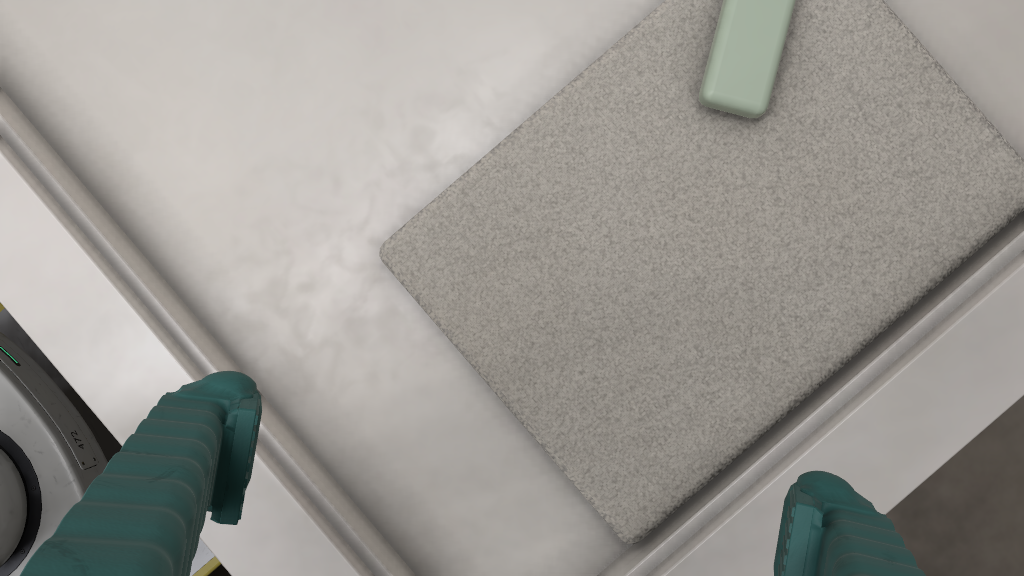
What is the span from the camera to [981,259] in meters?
0.588

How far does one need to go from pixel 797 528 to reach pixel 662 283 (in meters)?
0.353

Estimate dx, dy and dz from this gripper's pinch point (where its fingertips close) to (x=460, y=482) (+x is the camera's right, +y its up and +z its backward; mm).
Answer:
(-42, -78, -321)

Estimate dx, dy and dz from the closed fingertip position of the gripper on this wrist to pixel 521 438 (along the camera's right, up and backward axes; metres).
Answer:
(0.006, -0.044, -0.321)

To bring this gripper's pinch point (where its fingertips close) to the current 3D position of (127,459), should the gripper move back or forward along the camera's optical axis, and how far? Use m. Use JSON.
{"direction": "back", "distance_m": 0.110}

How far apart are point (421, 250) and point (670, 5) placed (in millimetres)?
264

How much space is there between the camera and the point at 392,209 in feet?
2.030

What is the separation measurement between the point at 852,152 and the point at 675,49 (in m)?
0.154

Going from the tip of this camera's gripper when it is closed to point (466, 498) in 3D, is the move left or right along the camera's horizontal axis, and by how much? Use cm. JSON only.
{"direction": "left", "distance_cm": 3.7}

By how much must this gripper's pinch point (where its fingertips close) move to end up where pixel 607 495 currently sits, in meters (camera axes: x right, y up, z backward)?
(0.070, -0.083, -0.298)

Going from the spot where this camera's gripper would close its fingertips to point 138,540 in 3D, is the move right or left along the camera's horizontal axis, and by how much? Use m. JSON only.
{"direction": "left", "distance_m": 0.068}

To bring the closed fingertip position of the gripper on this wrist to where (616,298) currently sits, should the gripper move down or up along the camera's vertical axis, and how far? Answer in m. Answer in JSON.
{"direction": "up", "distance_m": 0.065}

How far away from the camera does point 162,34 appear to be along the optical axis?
2.043 ft

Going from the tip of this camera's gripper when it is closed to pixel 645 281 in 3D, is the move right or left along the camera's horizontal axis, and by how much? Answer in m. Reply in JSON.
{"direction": "right", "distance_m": 0.098}

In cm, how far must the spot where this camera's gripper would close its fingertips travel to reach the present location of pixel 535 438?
30.8

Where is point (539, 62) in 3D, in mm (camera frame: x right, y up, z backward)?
(22, 176, -620)

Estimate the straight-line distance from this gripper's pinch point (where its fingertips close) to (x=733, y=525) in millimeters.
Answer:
315

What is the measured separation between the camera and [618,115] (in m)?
0.596

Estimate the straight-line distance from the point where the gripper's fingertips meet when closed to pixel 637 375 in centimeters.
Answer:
31.3

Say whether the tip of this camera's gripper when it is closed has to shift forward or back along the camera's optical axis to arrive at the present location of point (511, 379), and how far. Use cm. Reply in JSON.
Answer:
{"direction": "forward", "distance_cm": 30.0}
